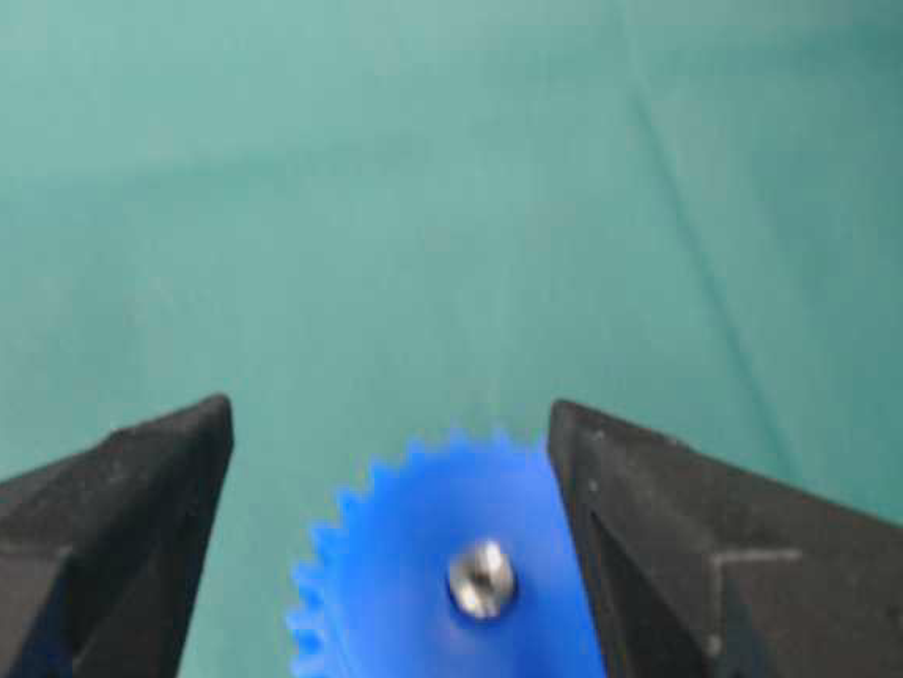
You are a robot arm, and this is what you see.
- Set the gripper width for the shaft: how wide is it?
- I'd estimate 1.3 centimetres.
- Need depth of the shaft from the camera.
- 18.7 centimetres from the camera.
